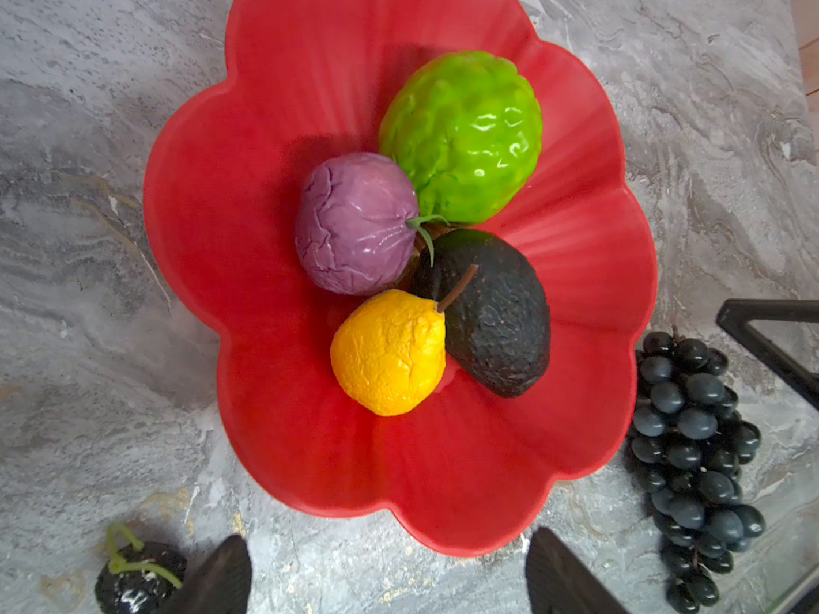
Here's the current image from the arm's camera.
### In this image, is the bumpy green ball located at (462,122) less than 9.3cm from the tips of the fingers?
No

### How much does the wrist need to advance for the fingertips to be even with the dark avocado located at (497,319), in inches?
About 4in

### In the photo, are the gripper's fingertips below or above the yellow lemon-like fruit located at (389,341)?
Below

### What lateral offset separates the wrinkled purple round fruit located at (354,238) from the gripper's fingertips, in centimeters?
Left 1cm

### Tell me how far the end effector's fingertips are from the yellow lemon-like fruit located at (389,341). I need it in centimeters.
About 8cm

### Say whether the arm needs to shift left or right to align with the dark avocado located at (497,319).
Right

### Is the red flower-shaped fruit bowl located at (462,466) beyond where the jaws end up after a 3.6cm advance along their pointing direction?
Yes

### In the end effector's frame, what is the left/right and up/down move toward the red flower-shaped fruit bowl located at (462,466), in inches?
Right 2in, down 2in

